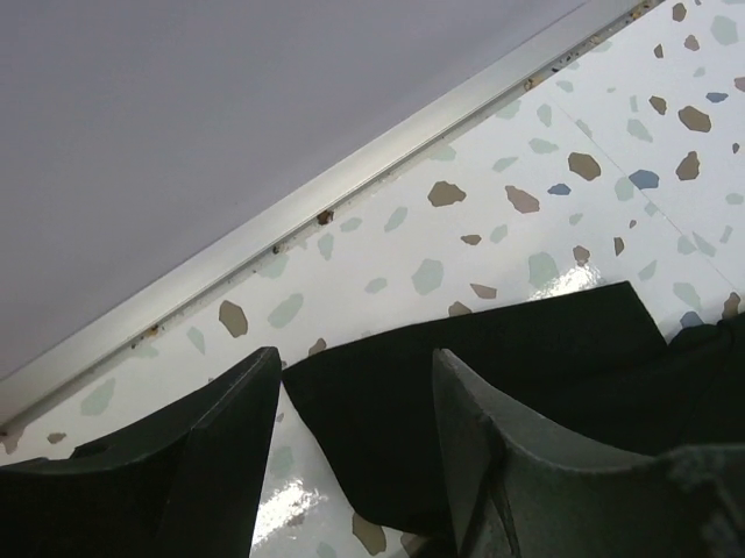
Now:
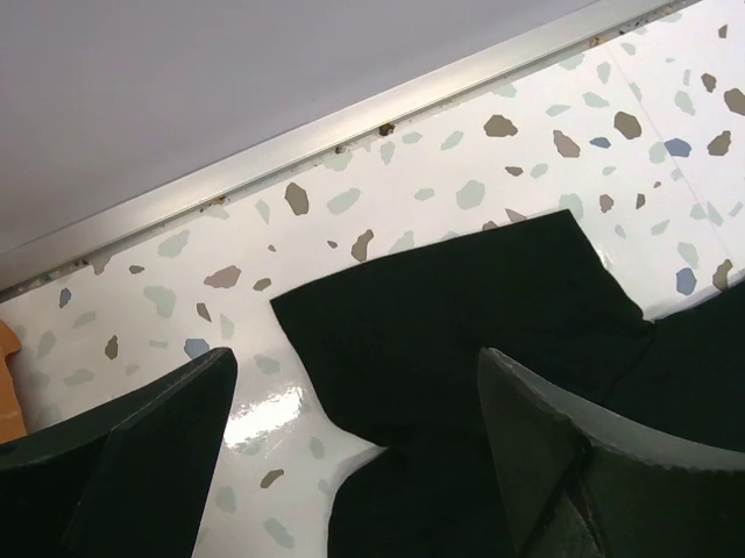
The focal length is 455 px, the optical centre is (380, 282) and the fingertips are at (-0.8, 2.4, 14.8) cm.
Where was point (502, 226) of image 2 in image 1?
[470, 305]
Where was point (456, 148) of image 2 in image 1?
[402, 226]
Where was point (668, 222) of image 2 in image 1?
[656, 263]
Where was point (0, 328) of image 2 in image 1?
out of view
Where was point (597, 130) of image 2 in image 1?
[553, 177]
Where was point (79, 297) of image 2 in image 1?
out of view
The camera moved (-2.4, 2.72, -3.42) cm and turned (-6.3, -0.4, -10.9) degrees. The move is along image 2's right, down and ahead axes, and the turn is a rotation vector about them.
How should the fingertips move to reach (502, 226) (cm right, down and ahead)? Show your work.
Same point in image 1: (470, 305)
Lens distortion: small
Corrected for the turn = (470, 305) rotated by (6.3, 0.4, 10.9) degrees = (472, 272)
Shift in y = 272 − 226 = 46 px
Pixels from centre = 272 − 282 = -10 px
Depth = (focal length × move down − pixels from centre × move ahead) ÷ shift = (455 × 2.72 − (-10) × (-3.42)) ÷ 46 = (1237.6 − 34.2) ÷ 46 = 1203.4 ÷ 46 = 26.2 cm
Right of the camera = (x − centre x) × depth ÷ focal length = (502 − 380) × 26.2 ÷ 455 = 7.0 cm
Down from the camera = (y − centre y) × depth ÷ focal length = (226 − 282) × 26.2 ÷ 455 = -3.2 cm
From the fingertips = (right, down, depth) − fingertips = (7.0, -3.2, 26.2) − (-0.8, 2.4, 14.8) = (7.8, -5.6, 11.4) cm
Between the fingers? no
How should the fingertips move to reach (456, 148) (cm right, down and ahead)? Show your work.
Same point in image 1: (402, 226)
Lens distortion: small
Corrected for the turn = (402, 226) rotated by (6.3, 0.4, 10.9) degrees = (421, 180)
Shift in x = 421 − 456 = -35 px
Pixels from centre = 421 − 380 = 41 px
Depth = (focal length × move right − pixels from centre × move ahead) ÷ shift = (455 × (-2.4) − 41 × (-3.42)) ÷ (-35) = (-1092 − (-140.22)) ÷ (-35) = -951.78 ÷ (-35) = 27.2 cm
Right of the camera = (x − centre x) × depth ÷ focal length = (456 − 380) × 27.2 ÷ 455 = 4.5 cm
Down from the camera = (y − centre y) × depth ÷ focal length = (148 − 282) × 27.2 ÷ 455 = -8.0 cm
From the fingertips = (right, down, depth) − fingertips = (4.5, -8.0, 27.2) − (-0.8, 2.4, 14.8) = (5.3, -10.4, 12.4) cm
Between the fingers? no
